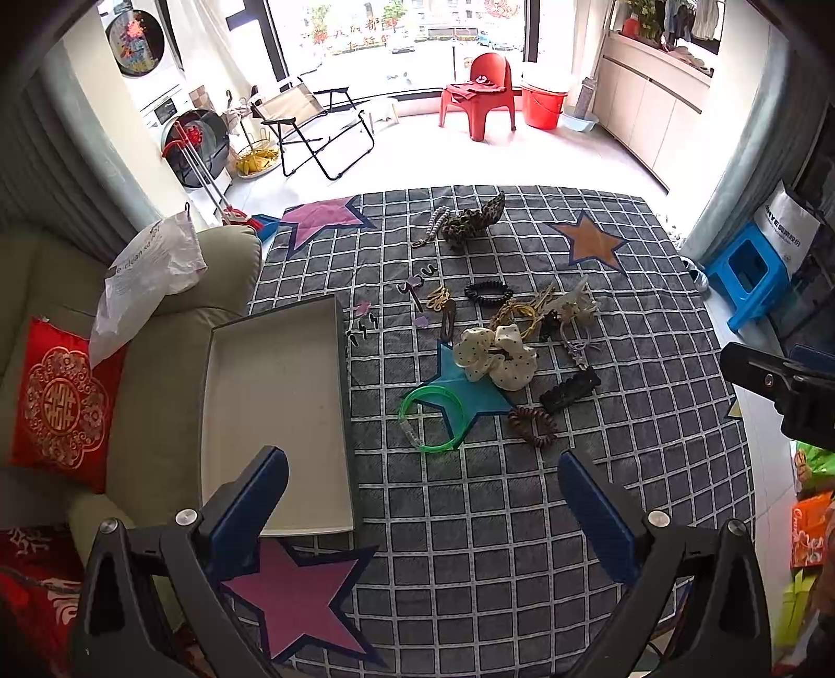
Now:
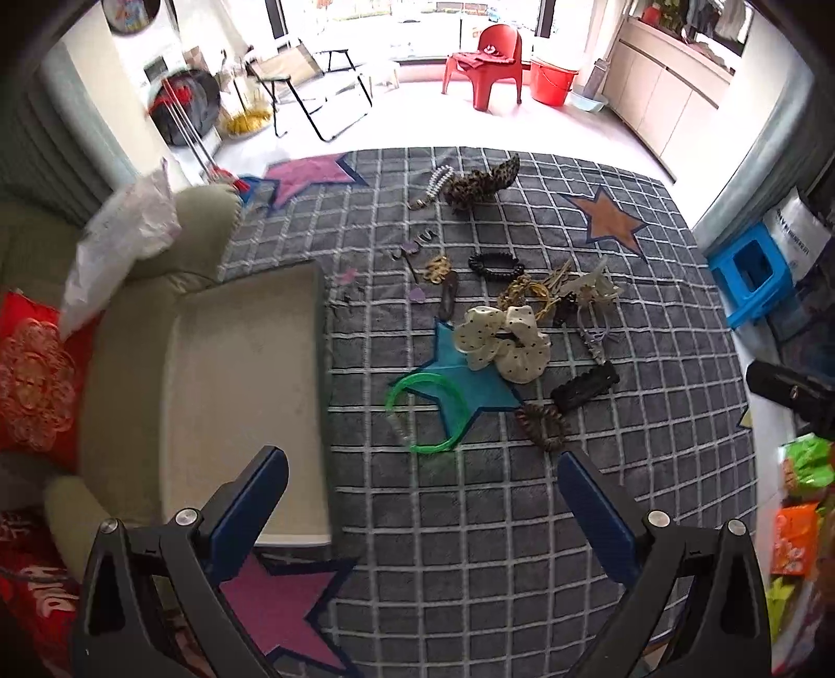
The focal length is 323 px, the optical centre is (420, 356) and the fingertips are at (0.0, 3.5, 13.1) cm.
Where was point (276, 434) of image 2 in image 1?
[302, 442]
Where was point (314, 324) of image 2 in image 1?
[337, 350]
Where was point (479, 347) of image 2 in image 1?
[474, 361]
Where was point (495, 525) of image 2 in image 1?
[496, 513]
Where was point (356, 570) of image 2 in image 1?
[375, 557]
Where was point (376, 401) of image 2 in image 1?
[390, 411]
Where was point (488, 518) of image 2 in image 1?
[489, 507]
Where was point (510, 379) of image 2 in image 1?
[503, 388]
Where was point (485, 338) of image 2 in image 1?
[478, 354]
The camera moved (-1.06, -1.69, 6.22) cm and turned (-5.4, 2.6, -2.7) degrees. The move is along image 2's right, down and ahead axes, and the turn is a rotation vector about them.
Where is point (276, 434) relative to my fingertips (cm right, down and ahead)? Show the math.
Match in image 1: (302, 442)
Lens distortion: small
With the camera's turn undone = (302, 442) rotated by (5.4, -2.6, 2.7) degrees = (284, 405)
Parallax in y = 405 − 434 = -29 px
Pixels from centre = 405 − 356 = 49 px
Depth = (focal length × move down − pixels from centre × move ahead) ÷ parallax = (323 × (-1.69) − 49 × 6.22) ÷ (-29) = (-545.87 − 304.78) ÷ (-29) = -850.65 ÷ (-29) = 29.3 cm
Right of the camera ≈ -14.5 cm
Down from the camera ≈ 7.8 cm
Offset = (right, down, depth) − fingertips = (-14.5, 7.8, 29.3) − (0.0, 3.5, 13.1) = (-14.5, 4.3, 16.2) cm
If I closed now, would that point be between the fingertips? no
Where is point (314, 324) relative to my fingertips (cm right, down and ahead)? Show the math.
Match in image 1: (337, 350)
Lens distortion: too large to triangulate
Depth ≈ 30.7 cm
Right of the camera ≈ -10.5 cm
Down from the camera ≈ -3.2 cm
Offset = (right, down, depth) − fingertips = (-10.5, -3.2, 30.7) − (0.0, 3.5, 13.1) = (-10.5, -6.7, 17.6) cm
If I closed now, would that point be between the fingertips? no
